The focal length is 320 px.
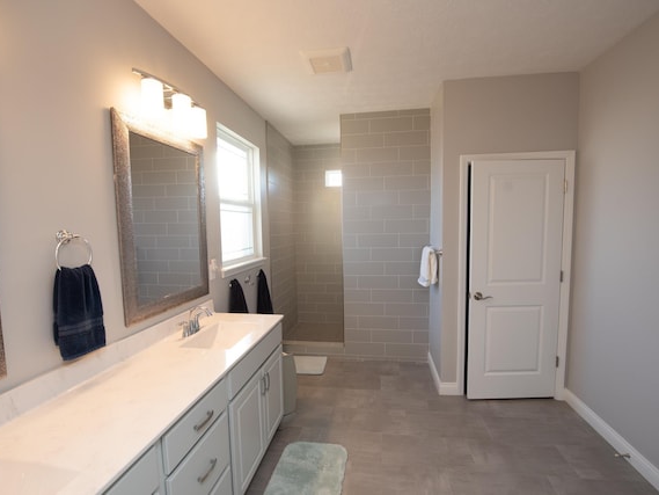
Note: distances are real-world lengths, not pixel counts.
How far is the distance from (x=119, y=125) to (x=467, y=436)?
2.82m

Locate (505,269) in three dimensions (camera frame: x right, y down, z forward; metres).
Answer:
(1.43, 0.18, 2.54)

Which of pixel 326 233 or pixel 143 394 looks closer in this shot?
pixel 143 394

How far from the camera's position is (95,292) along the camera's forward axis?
1.36 metres

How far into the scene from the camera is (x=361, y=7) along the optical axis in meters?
1.67

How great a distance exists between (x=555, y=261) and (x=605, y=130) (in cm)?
99

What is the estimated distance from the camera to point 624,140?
1.97m

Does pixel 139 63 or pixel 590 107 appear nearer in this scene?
pixel 139 63

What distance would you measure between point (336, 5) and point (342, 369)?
3.02m

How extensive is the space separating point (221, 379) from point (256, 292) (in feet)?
5.43

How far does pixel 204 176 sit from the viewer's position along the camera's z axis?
224cm

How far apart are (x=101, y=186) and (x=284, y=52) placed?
139cm

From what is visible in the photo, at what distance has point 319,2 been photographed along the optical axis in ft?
5.35

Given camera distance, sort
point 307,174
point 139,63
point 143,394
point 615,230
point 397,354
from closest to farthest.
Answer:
point 143,394, point 139,63, point 615,230, point 397,354, point 307,174

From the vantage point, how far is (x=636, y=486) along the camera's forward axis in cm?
174

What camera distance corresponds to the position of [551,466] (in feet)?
6.22

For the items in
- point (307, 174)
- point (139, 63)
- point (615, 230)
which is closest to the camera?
point (139, 63)

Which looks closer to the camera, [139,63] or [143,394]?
[143,394]

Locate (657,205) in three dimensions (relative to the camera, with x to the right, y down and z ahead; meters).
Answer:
(1.83, -0.23, 1.73)

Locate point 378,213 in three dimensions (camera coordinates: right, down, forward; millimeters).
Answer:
(523, -358, 3375)

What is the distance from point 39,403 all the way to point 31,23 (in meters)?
1.38

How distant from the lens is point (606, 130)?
213 centimetres

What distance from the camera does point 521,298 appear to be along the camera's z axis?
2.56 m
